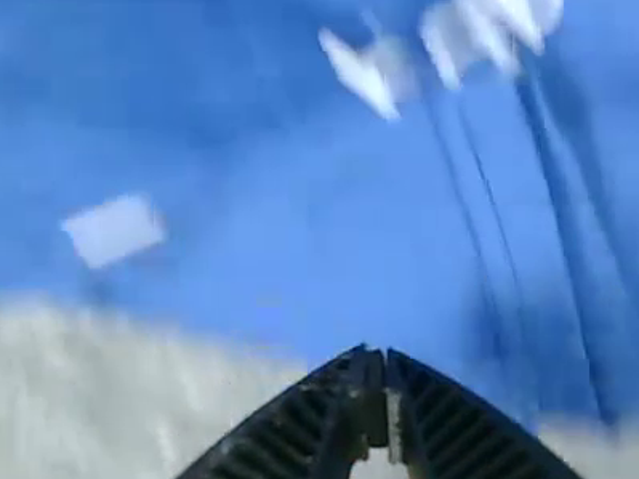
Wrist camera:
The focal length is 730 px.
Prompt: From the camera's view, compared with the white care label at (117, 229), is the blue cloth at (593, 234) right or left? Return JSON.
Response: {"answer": "right"}

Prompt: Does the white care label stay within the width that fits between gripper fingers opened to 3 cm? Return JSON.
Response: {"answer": true}

